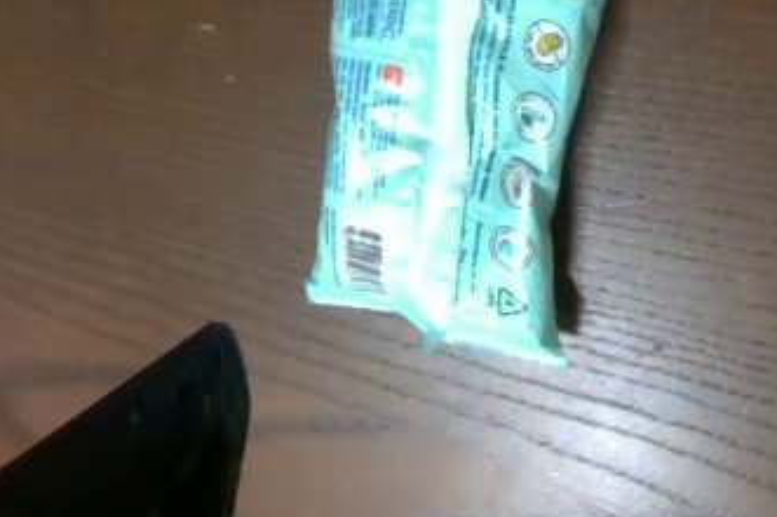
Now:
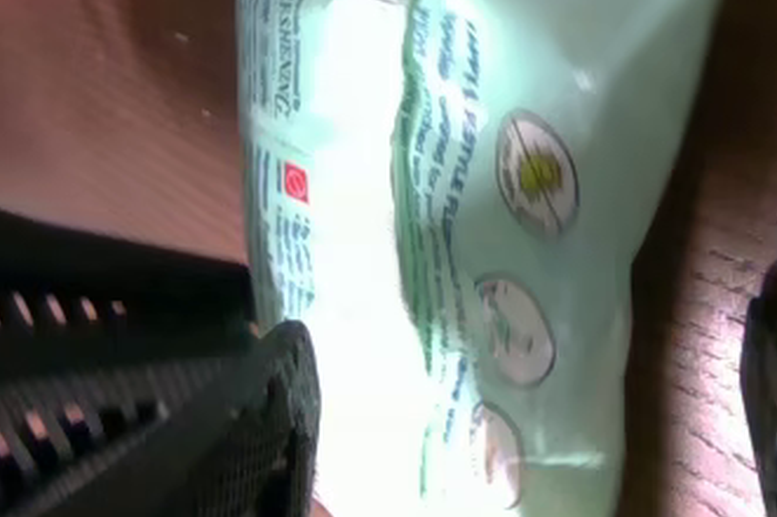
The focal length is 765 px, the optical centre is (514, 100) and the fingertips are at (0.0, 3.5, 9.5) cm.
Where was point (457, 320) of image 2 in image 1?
[492, 128]
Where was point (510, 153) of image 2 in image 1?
[533, 39]
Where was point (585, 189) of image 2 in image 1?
[564, 48]
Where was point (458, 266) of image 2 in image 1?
[500, 97]
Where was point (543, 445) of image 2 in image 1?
[545, 170]
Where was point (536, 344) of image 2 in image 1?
[546, 119]
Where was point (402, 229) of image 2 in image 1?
[469, 88]
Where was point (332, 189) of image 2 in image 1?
[414, 82]
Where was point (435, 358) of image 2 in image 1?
[474, 156]
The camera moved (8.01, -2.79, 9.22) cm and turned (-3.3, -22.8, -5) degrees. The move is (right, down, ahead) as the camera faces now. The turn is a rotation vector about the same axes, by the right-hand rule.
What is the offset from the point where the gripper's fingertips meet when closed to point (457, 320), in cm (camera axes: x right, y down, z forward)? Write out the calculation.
Match in image 1: (492, 128)
Lens distortion: small
With the camera's turn undone = (492, 128) rotated by (3.3, 22.8, 5) degrees = (809, 96)
Shift in x = 809 − 457 = 352 px
Pixels from centre = 809 − 514 = 295 px
Depth = (focal length × move right − pixels from centre × move ahead) / shift = (765 × 8.01 − 295 × 9.22) / 352 = (6127.65 − 2719.9) / 352 = 3407.75 / 352 = 9.7 cm
Right of the camera = (x − centre x) × depth / focal length = (457 − 514) × 9.7 / 765 = -0.7 cm
Down from the camera = (y − centre y) × depth / focal length = (320 − 100) × 9.7 / 765 = 2.8 cm
From the fingertips = (right, down, depth) − fingertips = (-0.7, 2.8, 9.7) − (0.0, 3.5, 9.5) = (-0.7, -0.7, 0.2) cm
Is that point where the fingertips would close? yes
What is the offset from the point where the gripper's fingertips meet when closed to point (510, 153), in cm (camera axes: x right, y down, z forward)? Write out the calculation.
Match in image 1: (533, 39)
Lens distortion: small
With the camera's turn undone = (533, 39) rotated by (3.3, 22.8, 5) degrees = (867, 2)
Shift in x = 867 − 510 = 357 px
Pixels from centre = 867 − 514 = 353 px
Depth = (focal length × move right − pixels from centre × move ahead) / shift = (765 × 8.01 − 353 × 9.22) / 357 = (6127.65 − 3254.66) / 357 = 2872.99 / 357 = 8.0 cm
Right of the camera = (x − centre x) × depth / focal length = (510 − 514) × 8.0 / 765 = 0.0 cm
Down from the camera = (y − centre y) × depth / focal length = (153 − 100) × 8.0 / 765 = 0.6 cm
From the fingertips = (right, down, depth) − fingertips = (0.0, 0.6, 8.0) − (0.0, 3.5, 9.5) = (0.0, -2.9, -1.5) cm
Is that point where the fingertips would close? no
